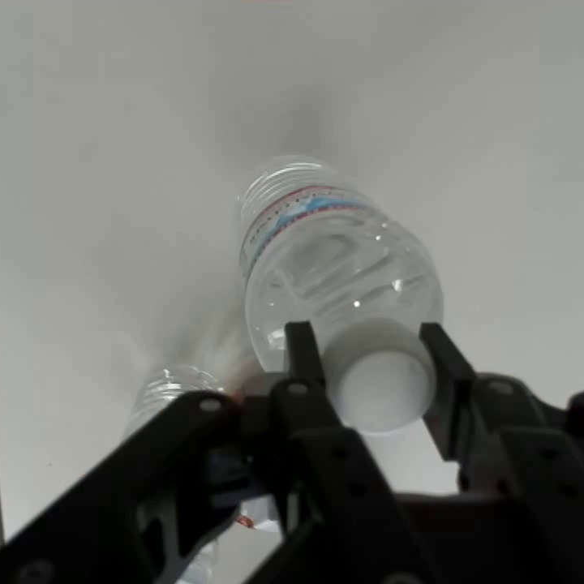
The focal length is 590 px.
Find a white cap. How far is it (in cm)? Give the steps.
Position in the image: (378, 366)
Edges: (358, 324), (400, 428)
Apparent span = √((400 − 358)² + (428 − 324)²) = 112 px
Physical span ≈ 2.7 cm
Distance from the camera = focal length × physical span ÷ apparent span = 590 × 2.7 ÷ 112 = 14.2 cm
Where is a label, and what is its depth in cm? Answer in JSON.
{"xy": [309, 201], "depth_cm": 19.8}
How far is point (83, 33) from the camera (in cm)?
32.2
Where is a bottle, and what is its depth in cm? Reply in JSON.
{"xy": [335, 264], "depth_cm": 17.7}
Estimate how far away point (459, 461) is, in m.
0.14
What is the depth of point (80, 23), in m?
0.32
